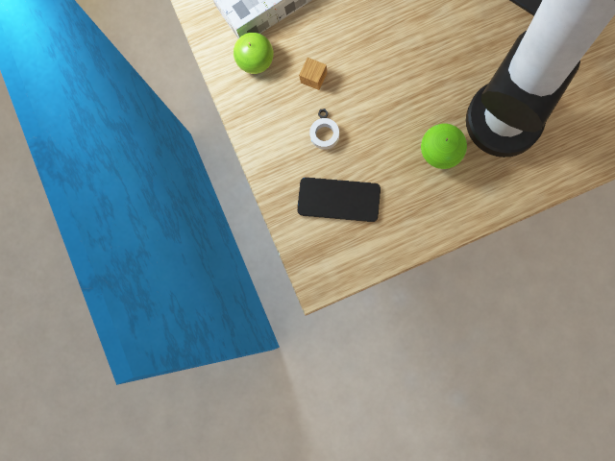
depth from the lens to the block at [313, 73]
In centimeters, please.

114.3

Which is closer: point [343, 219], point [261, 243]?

point [343, 219]

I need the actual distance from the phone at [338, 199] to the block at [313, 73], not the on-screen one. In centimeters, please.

22.6

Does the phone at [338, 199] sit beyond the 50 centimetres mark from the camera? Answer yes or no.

yes

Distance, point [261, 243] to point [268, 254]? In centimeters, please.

3.9

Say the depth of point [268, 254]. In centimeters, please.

200.7

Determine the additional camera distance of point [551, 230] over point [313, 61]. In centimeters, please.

80.1

